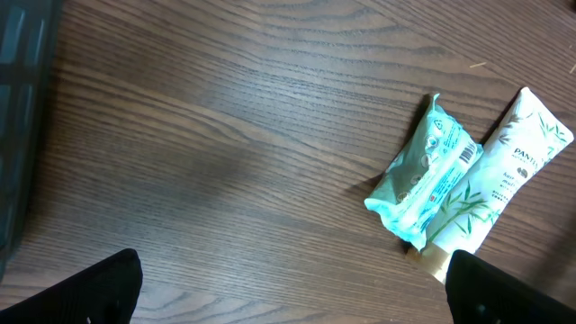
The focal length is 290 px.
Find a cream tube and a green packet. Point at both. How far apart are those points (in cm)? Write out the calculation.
Cream tube: at (531, 138), depth ≈ 28.9 cm
Green packet: at (433, 162), depth ≈ 26.0 cm
Gap in the image plane ≈ 11.6 cm
Depth gap = 28.9 - 26.0 = 2.9 cm
Total distance = √(gap in the image plane² + depth gap²) = √(11.6² + 2.9²) = 12.0 cm
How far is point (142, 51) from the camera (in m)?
0.213
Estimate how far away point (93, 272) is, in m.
0.075
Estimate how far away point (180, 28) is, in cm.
21.5
